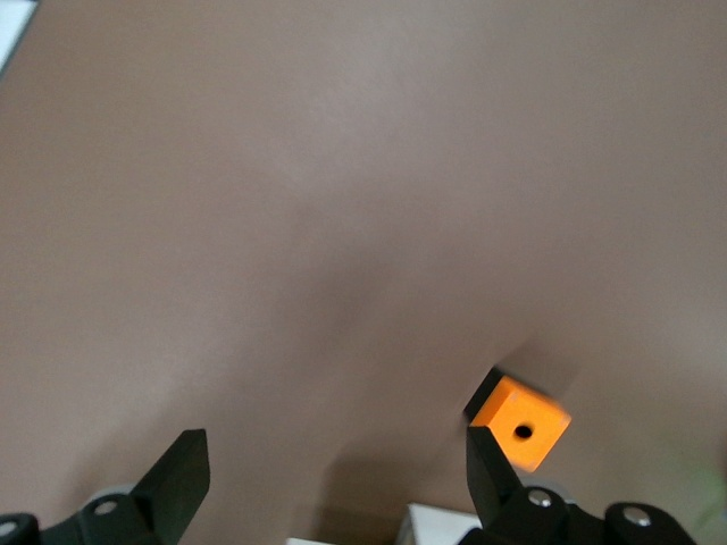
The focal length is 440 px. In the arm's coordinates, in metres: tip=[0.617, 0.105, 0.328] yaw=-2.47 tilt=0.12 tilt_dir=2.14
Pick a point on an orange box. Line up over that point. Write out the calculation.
Orange box: at (520, 422)
Where the gripper would land: (356, 259)
Gap right in the image ≈ 0.171 m
Gap up in the image ≈ -0.167 m
Image right, in the arm's axes = (cos(yaw), sin(yaw)) = (cos(-2.47), sin(-2.47)) = (-0.783, -0.622)
Image up, in the arm's axes = (-sin(yaw), cos(yaw)) = (0.622, -0.783)
Move = gap right · image right + gap up · image up = 0.171 · (-0.783, -0.622) + (-0.167) · (0.622, -0.783) = (-0.238, 0.024) m
Target = tip + move = (0.617, 0.105) + (-0.238, 0.024) = (0.379, 0.129) m
Length of the move = √((-0.238)² + 0.024²) = 0.239 m
Lined up already (within 0.02 m)? 0.239 ≥ 0.02, so no
